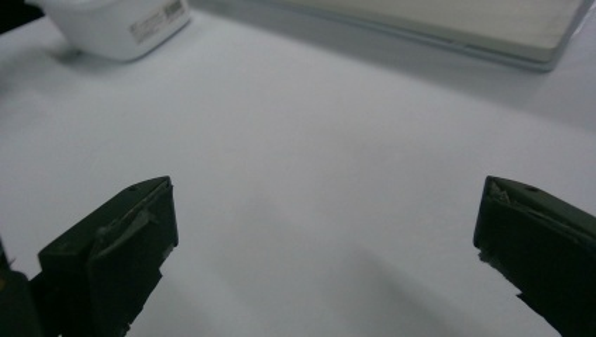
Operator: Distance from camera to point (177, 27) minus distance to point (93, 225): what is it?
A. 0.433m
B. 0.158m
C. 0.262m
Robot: C
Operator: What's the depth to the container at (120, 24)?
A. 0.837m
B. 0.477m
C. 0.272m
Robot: C
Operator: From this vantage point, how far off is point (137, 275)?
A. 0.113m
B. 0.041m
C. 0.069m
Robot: C
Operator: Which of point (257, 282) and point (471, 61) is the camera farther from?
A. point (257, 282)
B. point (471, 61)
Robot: B
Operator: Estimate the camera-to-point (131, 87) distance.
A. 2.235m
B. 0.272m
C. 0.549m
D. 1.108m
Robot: B
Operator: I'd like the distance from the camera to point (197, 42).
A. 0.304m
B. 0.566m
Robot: A
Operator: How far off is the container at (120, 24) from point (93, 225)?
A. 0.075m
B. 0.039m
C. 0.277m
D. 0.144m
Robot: C
